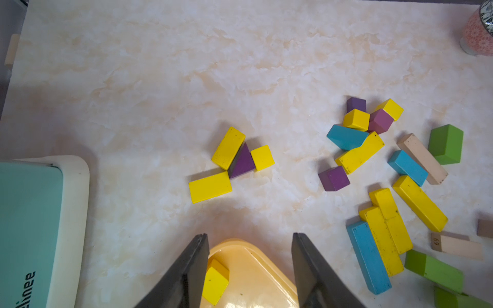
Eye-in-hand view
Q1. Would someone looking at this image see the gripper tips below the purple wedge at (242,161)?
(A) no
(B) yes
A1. B

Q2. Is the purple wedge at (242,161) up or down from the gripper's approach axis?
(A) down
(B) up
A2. A

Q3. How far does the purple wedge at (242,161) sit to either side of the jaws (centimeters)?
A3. Left 0.9 centimeters.

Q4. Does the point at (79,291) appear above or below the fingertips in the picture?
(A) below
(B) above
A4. A

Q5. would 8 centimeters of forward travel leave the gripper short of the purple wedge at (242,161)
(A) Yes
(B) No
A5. A

